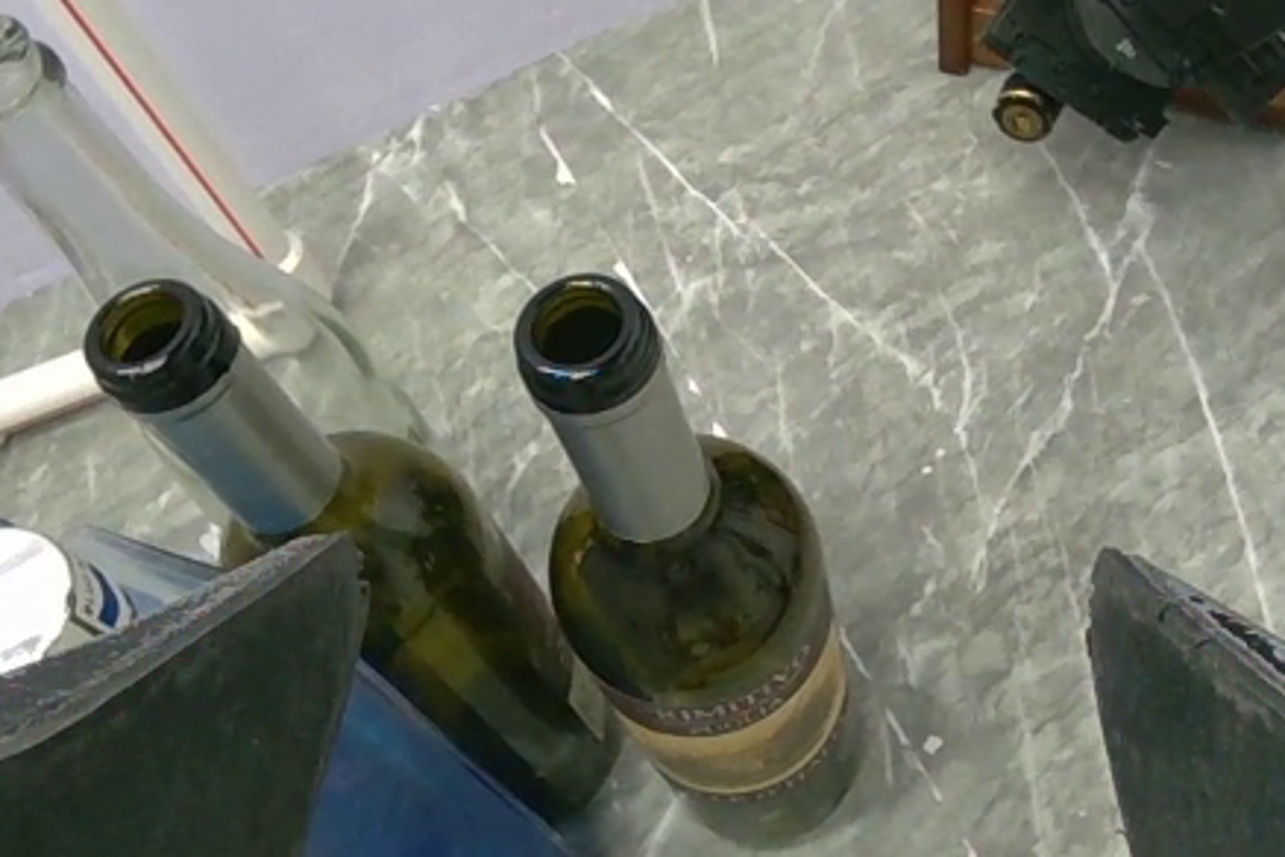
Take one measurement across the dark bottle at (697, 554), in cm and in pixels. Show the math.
Actual span ≈ 7.0 cm
Endpoints: (553, 587), (814, 529)
Apparent span = √((814 − 553)² + (587 − 529)²) = 267 px
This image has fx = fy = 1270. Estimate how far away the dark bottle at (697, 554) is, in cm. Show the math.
Distance from the camera = focal length × actual span / apparent span = 1270 × 7.0 / 267 = 33.3 cm
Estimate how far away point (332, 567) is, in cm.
14.1
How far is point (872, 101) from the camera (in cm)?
67.2
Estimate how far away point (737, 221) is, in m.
0.642
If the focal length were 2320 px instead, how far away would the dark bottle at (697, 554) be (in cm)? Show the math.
Distance from the camera = focal length × actual span / apparent span = 2320 × 7.0 / 267 = 60.8 cm
